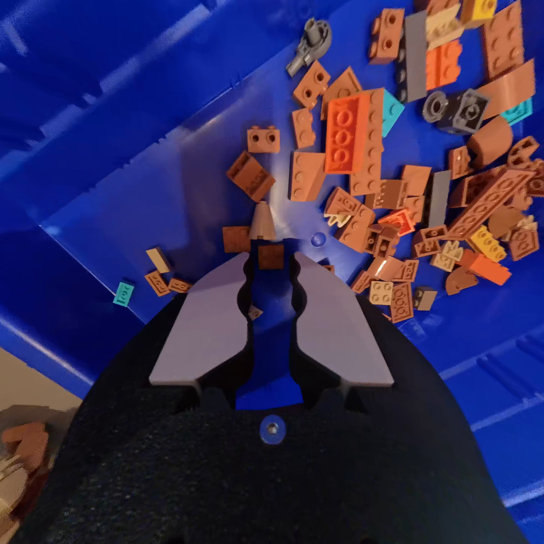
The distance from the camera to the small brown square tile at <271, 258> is 5.7 inches.
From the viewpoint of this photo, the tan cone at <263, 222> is 5.0 inches away.
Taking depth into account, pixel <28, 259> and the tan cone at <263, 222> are 4.7 inches apart.
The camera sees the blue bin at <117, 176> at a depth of 4.7 inches.
